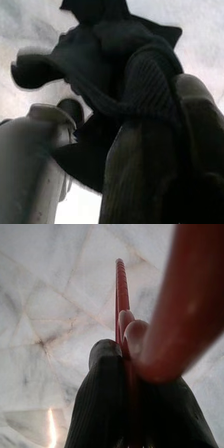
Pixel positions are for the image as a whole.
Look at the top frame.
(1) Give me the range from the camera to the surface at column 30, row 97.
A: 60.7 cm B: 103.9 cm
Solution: A: 60.7 cm
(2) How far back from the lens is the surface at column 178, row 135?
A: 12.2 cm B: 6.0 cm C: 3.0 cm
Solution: B: 6.0 cm
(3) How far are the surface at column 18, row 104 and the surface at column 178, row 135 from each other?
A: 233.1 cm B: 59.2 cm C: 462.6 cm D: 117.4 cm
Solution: B: 59.2 cm
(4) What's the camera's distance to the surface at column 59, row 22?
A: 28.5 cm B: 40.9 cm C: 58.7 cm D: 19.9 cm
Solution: C: 58.7 cm
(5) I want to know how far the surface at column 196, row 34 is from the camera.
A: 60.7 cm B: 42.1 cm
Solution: A: 60.7 cm
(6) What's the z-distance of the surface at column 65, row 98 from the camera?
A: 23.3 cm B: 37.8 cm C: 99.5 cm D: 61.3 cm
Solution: D: 61.3 cm
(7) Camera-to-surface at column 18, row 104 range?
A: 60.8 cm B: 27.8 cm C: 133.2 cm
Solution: A: 60.8 cm
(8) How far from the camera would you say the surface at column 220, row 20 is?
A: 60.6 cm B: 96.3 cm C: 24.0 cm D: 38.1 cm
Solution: A: 60.6 cm
